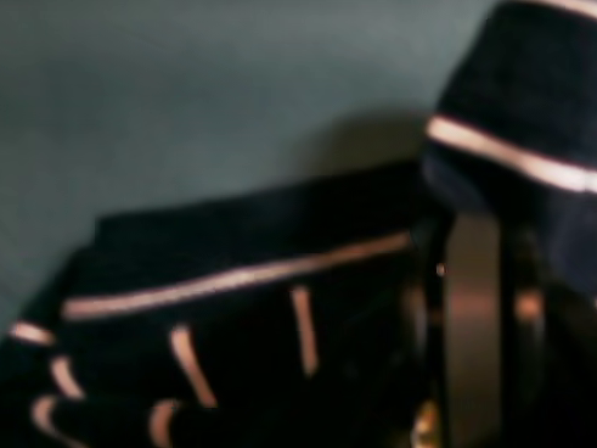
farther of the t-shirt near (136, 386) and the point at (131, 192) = point at (131, 192)
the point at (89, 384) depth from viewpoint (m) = 0.155
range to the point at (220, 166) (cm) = 17.3
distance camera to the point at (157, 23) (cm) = 18.0
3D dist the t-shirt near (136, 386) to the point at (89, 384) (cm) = 1.0
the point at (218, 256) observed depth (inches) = 6.2
